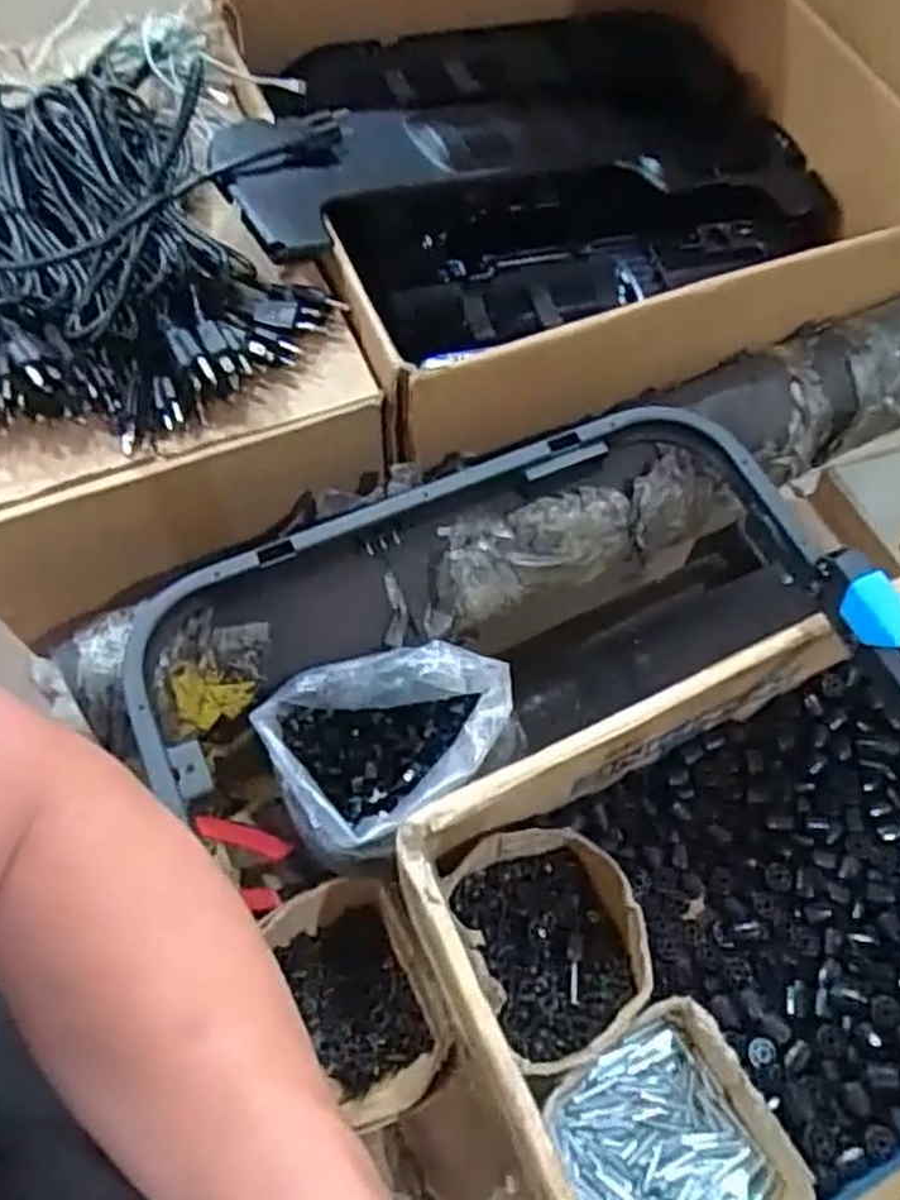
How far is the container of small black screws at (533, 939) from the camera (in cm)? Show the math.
Edges: (494, 833), (591, 1052)
Real span ≈ 18.4 cm
Apparent span = √((591 − 494)² + (1052 − 833)²) = 240 px
Focal length ≈ 920 px
Distance = focal length × real span ÷ apparent span = 920 × 18.4 ÷ 240 = 70.5 cm
